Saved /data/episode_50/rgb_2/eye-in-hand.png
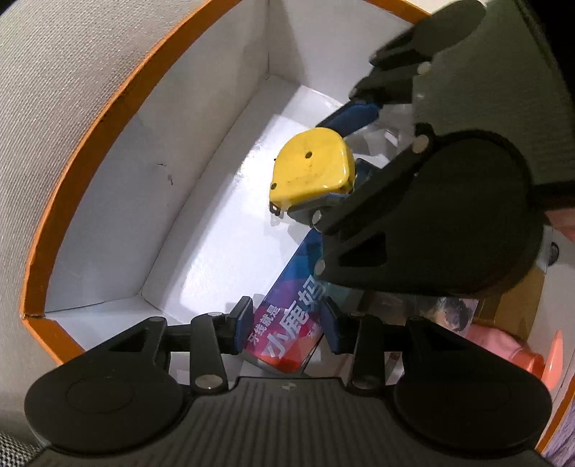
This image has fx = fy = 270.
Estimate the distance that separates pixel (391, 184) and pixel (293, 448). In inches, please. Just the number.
2.6
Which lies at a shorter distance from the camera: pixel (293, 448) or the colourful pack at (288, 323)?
pixel (293, 448)
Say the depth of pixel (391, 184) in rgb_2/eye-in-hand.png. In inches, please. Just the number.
2.6
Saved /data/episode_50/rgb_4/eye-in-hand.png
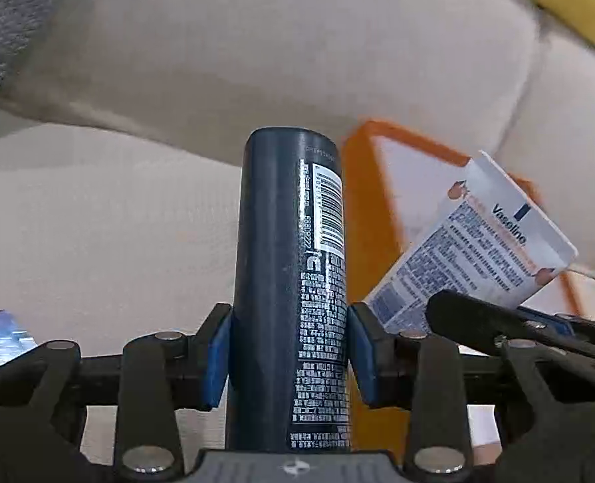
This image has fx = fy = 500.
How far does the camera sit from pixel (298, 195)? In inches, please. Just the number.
5.8
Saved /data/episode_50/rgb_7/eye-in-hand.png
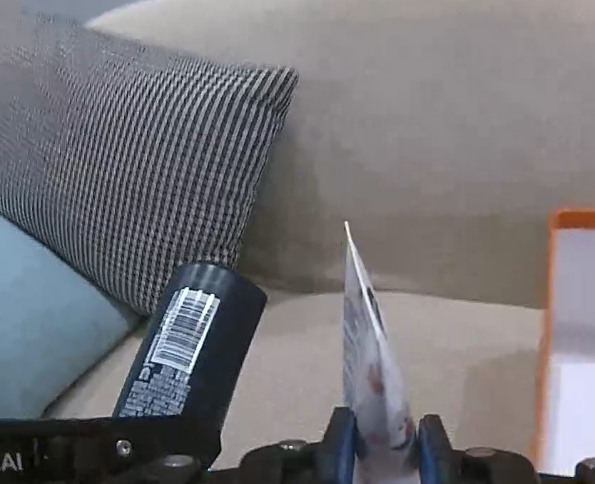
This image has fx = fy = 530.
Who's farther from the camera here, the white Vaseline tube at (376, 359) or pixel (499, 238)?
pixel (499, 238)
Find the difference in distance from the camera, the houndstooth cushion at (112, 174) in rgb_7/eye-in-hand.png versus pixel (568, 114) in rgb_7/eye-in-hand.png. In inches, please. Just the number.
4.3
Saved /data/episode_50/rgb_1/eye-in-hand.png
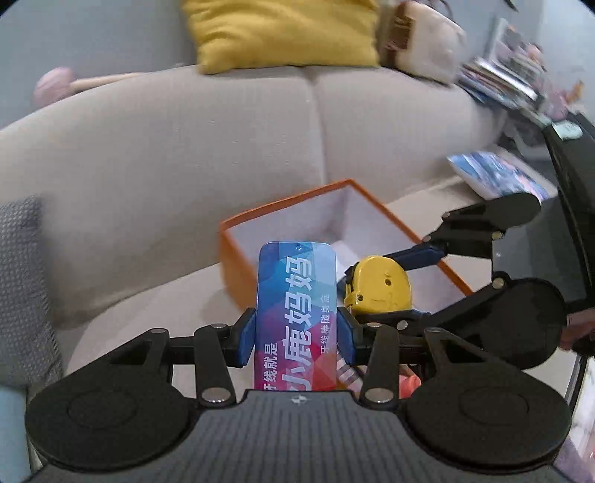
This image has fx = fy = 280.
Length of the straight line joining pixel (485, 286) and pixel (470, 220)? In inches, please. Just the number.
2.6
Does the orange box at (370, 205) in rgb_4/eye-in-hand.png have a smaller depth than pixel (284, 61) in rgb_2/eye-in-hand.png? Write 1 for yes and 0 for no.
0
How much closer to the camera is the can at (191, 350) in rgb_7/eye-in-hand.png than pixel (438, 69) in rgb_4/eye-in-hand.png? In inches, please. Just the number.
11.8
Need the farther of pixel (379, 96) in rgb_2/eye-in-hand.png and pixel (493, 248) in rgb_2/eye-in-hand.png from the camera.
pixel (379, 96) in rgb_2/eye-in-hand.png
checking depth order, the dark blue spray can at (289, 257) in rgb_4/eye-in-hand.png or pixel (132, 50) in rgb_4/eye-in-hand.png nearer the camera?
dark blue spray can at (289, 257) in rgb_4/eye-in-hand.png
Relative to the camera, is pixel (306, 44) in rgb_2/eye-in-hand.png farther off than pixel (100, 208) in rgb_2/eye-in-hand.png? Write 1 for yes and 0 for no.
1
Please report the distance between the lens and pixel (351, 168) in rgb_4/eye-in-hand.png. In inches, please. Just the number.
14.1
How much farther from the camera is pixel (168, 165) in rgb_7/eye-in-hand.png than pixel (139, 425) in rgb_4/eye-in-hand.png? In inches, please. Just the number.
15.2
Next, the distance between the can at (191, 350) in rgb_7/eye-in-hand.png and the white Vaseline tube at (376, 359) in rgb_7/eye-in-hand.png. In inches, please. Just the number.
2.8
